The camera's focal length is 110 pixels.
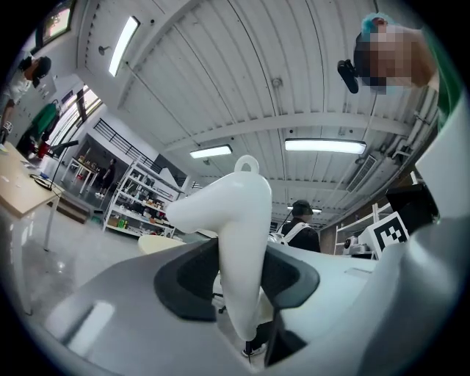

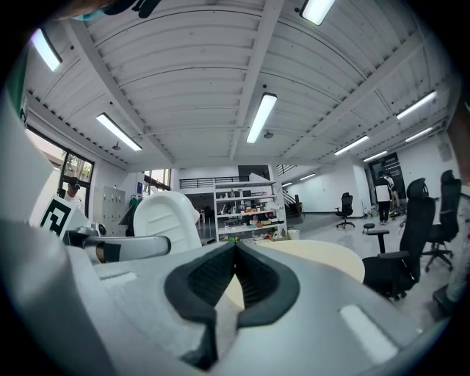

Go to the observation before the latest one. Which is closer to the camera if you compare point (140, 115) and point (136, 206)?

point (140, 115)

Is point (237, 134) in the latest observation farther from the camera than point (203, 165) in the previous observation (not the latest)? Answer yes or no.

no

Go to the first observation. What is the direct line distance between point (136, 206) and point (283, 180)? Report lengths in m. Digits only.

6.09

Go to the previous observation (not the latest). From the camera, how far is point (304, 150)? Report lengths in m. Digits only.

1.45

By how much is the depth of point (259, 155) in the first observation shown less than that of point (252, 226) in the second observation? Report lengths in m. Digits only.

0.43

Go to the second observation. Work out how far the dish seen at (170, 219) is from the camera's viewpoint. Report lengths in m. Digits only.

0.13

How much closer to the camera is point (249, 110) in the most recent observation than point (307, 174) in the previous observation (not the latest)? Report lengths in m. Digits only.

0.64

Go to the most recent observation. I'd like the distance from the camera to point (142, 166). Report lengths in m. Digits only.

3.09

